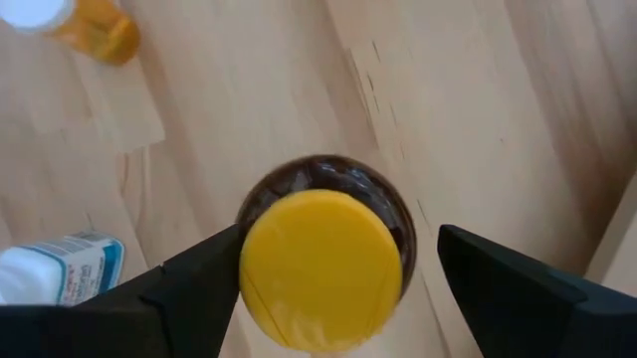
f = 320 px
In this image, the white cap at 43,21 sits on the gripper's left.
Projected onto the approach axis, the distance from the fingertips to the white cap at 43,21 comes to 0.088 meters.
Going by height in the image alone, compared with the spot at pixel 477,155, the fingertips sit lower.
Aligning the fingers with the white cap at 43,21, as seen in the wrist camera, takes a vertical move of 0.076 meters up.
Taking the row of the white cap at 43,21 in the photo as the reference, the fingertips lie below it.
